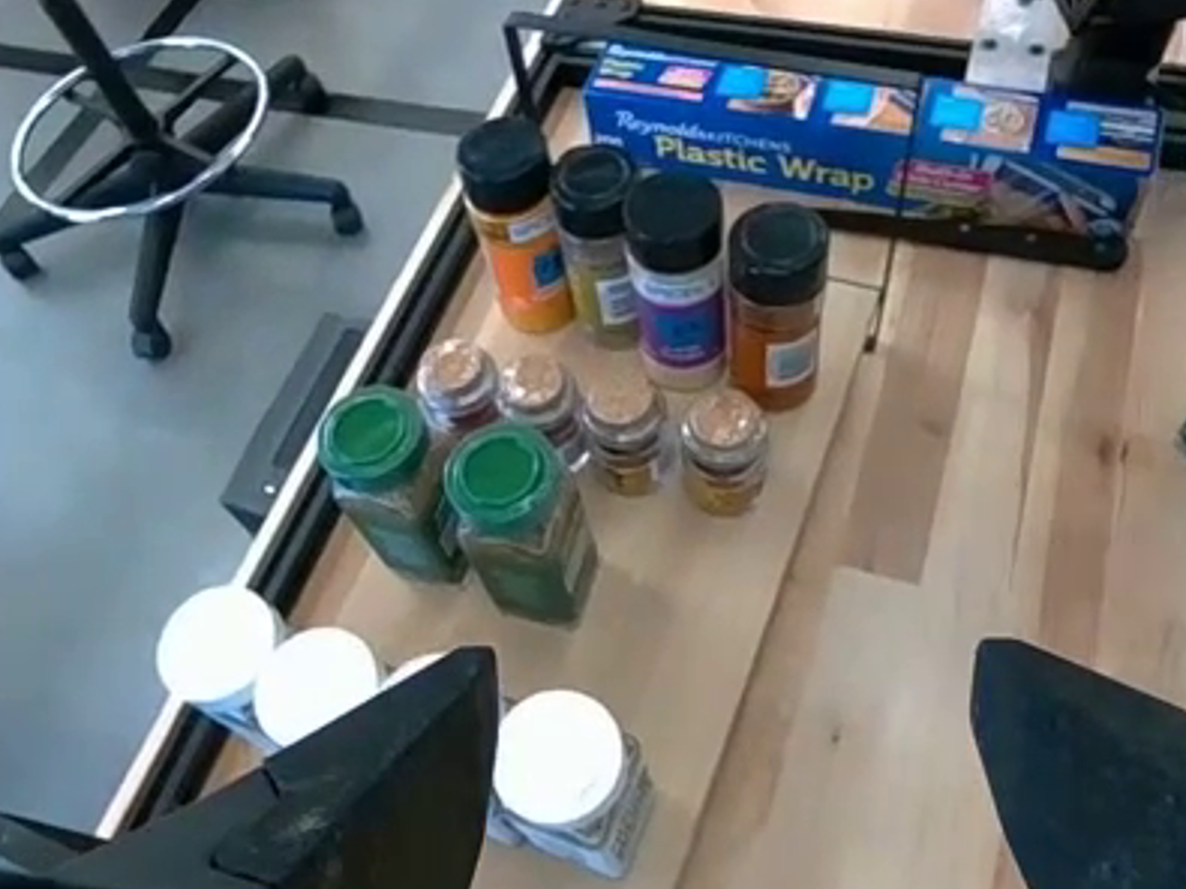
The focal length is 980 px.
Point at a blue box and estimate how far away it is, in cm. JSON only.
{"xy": [1028, 160], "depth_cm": 55.3}
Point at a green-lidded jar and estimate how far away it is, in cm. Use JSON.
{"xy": [379, 458], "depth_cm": 38.6}
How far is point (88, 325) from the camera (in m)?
1.72
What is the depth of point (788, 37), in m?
0.68
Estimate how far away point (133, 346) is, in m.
1.65
